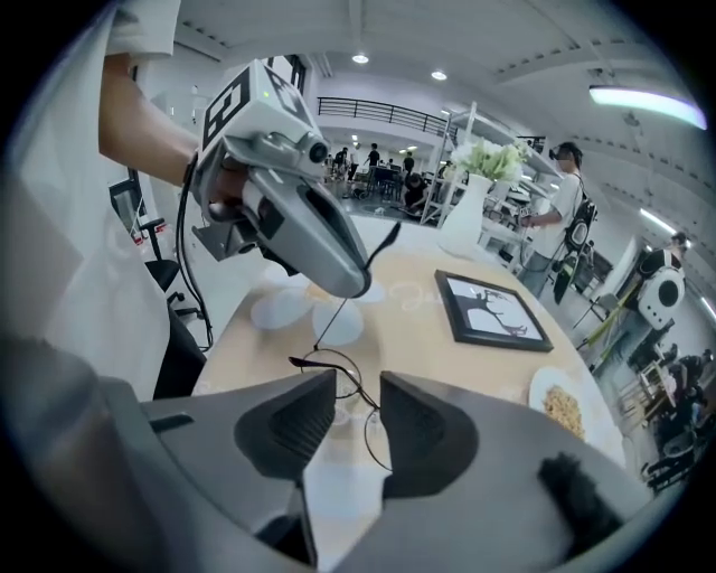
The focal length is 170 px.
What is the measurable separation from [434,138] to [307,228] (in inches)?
225.28

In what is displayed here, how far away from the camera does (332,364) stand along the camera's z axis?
0.152 m

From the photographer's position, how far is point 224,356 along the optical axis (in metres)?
0.133

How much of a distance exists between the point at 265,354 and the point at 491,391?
0.243m

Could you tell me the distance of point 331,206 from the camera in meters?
0.137

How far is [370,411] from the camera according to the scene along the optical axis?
0.402 ft

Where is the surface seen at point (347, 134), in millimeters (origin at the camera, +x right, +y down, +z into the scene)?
(-407, -4227, 3700)

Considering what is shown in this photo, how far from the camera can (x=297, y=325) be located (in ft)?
0.592

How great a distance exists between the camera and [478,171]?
0.306 metres

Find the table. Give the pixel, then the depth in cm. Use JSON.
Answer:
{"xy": [432, 326], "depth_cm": 20.8}

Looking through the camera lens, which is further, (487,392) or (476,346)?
(476,346)

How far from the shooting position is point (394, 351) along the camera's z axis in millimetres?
172

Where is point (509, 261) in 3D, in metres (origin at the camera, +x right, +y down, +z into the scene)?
(2.556, -0.448, 2.338)

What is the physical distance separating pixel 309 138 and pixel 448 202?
7.145 feet

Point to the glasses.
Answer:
(348, 374)

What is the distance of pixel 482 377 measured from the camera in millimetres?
153

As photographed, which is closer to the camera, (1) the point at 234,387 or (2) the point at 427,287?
(1) the point at 234,387

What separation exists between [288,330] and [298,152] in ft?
0.552

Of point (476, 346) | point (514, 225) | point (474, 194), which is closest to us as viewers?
point (476, 346)
